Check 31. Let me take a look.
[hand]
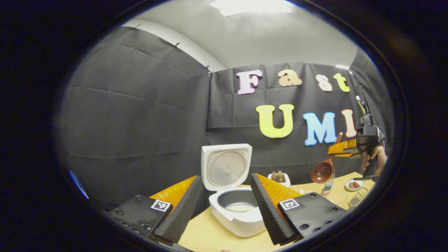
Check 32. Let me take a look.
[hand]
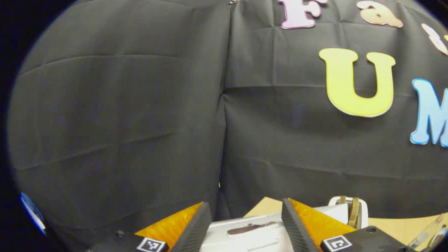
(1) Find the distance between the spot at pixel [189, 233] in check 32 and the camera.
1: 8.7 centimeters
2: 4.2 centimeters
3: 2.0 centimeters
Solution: 1
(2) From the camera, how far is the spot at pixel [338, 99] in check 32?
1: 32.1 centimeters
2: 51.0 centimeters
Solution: 2
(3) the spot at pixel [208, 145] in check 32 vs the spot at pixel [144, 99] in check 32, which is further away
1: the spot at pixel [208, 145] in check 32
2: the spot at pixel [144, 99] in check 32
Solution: 1
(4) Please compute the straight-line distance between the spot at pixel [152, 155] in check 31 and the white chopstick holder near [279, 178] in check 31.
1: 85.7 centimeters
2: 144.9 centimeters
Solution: 1
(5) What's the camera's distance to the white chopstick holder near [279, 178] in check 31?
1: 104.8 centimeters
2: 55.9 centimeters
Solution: 2
